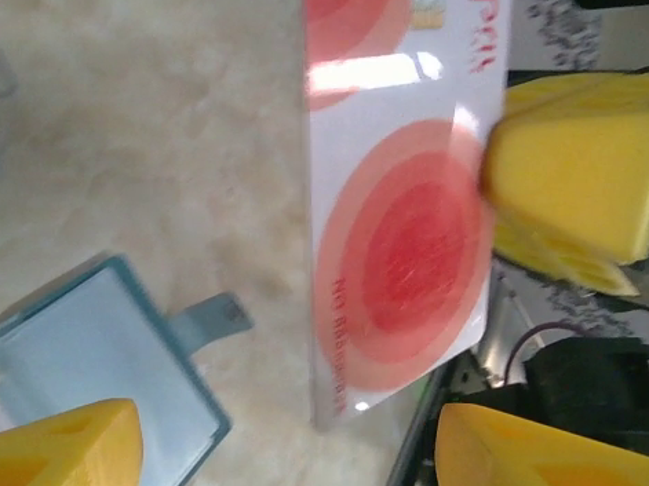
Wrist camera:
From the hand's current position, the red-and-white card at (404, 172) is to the right.
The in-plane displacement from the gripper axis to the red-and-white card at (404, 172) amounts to 2.1 cm to the right and 3.9 cm up.
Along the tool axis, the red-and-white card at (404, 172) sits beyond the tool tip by 2.3 cm.
